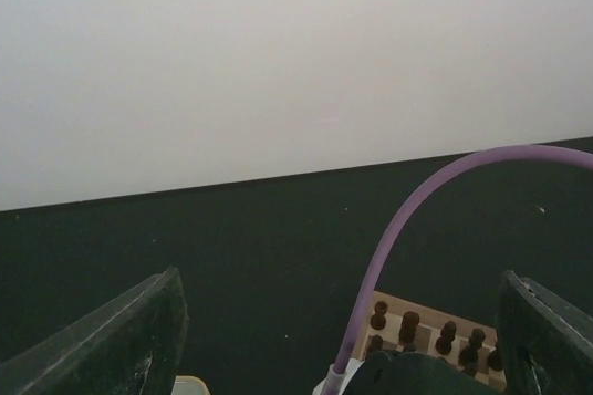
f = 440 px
Q1. What distance lies between the chessboard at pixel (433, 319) and the tips of the gripper? (Unit: millimeters) Answer in JSON.
A1. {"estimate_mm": 413}

